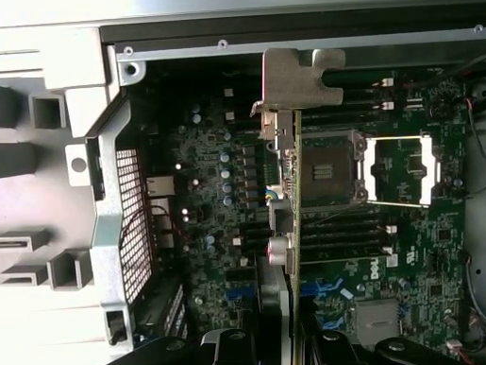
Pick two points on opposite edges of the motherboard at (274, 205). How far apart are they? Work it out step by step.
Actual span ≈ 30.3 cm
Edges: (151, 204), (463, 209)
Span in pixels = √((463 - 151)² + (209 - 204)²) = 312 px
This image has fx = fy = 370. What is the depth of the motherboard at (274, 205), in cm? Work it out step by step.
Depth = focal length × actual span / span in pixels = 370 × 30.3 / 312 = 35.9 cm
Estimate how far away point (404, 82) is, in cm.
33.0
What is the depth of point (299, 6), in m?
0.348
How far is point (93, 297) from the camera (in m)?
0.392
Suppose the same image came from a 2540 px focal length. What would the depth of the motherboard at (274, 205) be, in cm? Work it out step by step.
Depth = focal length × actual span / span in pixels = 2540 × 30.3 / 312 = 246.7 cm
